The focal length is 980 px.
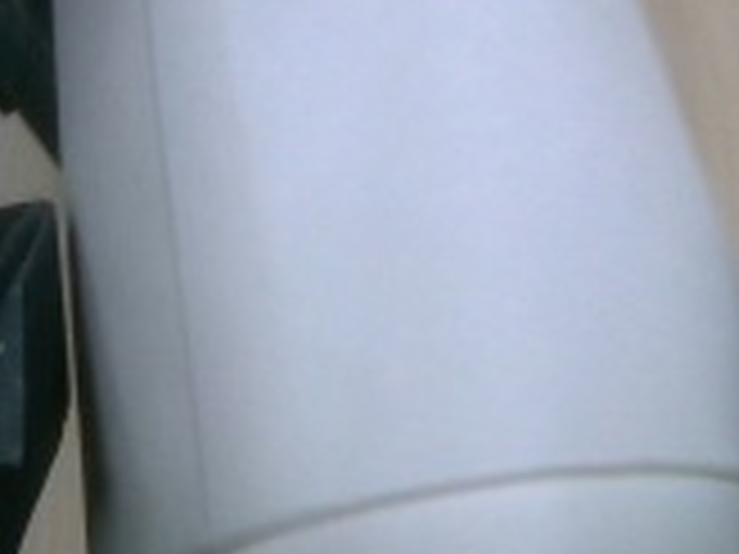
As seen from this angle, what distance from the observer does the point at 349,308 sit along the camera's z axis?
0.071 meters

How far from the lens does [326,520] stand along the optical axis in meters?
0.067

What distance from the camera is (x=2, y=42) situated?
0.130 m

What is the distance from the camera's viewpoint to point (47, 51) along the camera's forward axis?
0.134 m

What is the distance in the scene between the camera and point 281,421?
6.9cm

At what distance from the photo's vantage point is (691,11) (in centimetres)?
22.8

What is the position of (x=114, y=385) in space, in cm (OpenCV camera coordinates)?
(-2.0, 0.9, 7.9)

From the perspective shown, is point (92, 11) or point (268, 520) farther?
point (92, 11)

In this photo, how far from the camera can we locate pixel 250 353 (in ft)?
0.235

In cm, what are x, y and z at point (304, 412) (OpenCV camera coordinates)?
(-0.5, 0.9, 6.9)

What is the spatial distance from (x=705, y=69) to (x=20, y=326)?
0.189m

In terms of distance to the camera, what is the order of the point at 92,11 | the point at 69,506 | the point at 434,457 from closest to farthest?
the point at 434,457 → the point at 92,11 → the point at 69,506

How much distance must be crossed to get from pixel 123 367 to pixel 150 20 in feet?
0.102

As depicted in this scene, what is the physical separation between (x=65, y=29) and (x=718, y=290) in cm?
6.6

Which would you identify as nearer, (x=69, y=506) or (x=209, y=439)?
(x=209, y=439)

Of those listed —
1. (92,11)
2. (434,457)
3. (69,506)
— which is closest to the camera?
(434,457)

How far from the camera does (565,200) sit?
7.4cm

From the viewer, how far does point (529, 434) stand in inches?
2.67

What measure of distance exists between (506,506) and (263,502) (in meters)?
0.016

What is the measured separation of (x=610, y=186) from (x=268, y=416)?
0.031 m

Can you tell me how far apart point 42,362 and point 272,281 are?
0.074 ft

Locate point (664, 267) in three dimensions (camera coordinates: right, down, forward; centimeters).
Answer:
(2.2, -0.1, 7.6)
